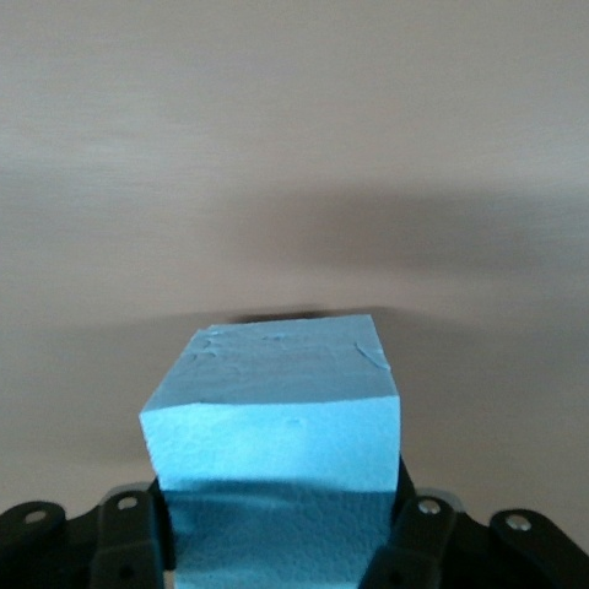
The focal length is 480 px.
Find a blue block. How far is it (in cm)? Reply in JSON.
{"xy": [271, 423], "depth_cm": 10.8}
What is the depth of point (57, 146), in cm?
17.4
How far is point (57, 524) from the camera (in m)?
0.105
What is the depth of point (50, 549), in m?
0.102
